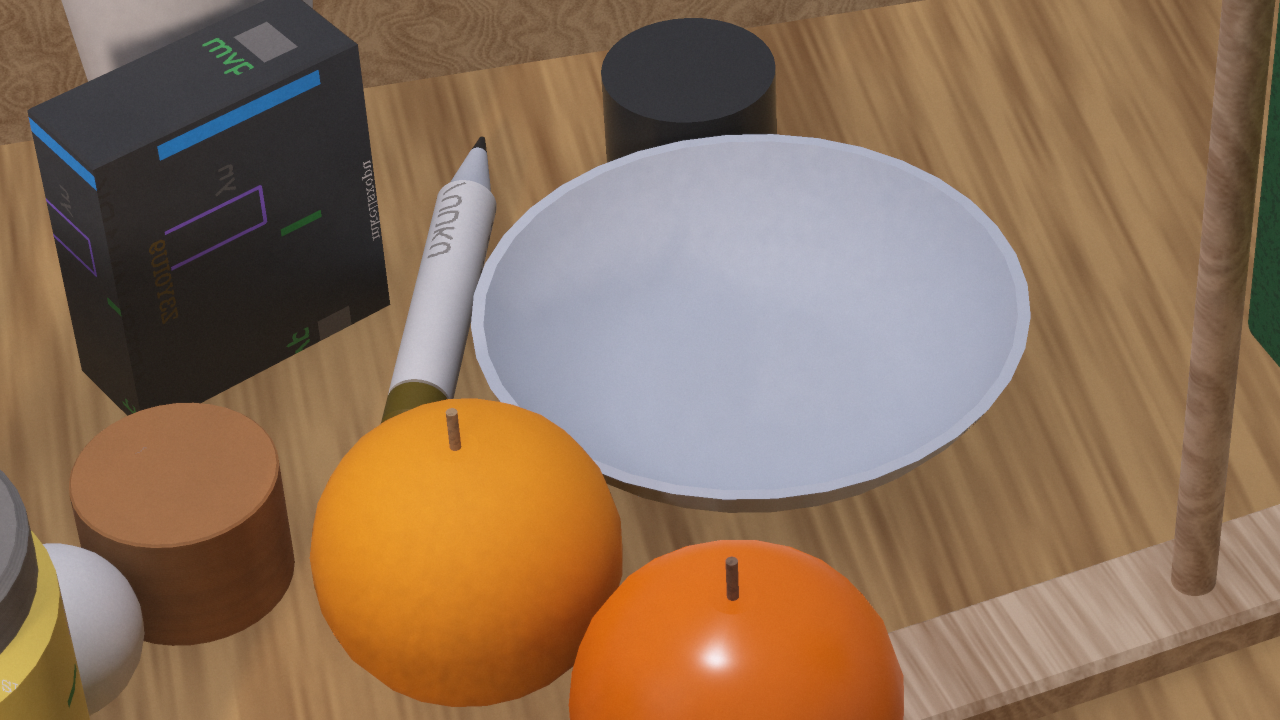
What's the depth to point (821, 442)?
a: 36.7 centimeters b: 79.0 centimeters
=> b
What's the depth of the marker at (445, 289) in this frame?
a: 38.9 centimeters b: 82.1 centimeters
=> b
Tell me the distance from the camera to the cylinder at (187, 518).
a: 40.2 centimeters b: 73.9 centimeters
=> b
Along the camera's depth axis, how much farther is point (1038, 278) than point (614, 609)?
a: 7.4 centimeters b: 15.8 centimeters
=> b
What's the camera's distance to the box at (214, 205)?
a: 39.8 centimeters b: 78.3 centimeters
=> b
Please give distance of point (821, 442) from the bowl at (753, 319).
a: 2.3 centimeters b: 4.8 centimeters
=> b
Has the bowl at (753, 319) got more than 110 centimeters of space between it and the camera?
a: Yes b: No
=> b
